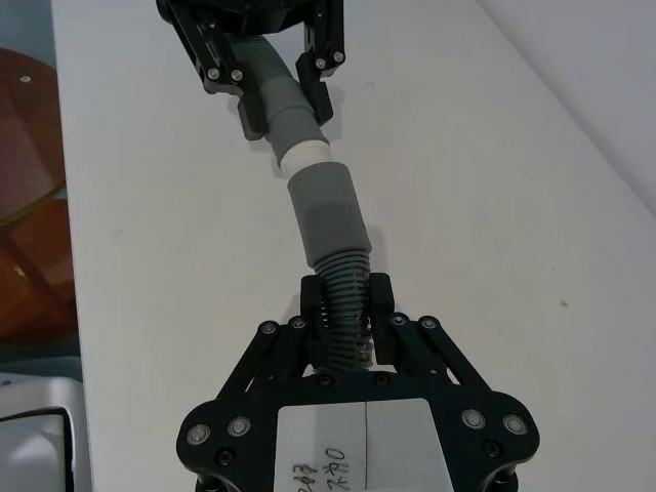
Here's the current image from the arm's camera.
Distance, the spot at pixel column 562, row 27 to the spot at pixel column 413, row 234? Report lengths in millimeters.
319 millimeters
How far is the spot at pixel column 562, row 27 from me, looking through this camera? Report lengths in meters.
0.42 meters
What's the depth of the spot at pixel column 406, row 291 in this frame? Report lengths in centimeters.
27 centimeters
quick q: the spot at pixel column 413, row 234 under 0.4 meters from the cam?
yes
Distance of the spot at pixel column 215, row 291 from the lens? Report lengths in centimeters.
25 centimeters
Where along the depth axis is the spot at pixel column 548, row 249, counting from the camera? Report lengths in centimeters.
30 centimeters
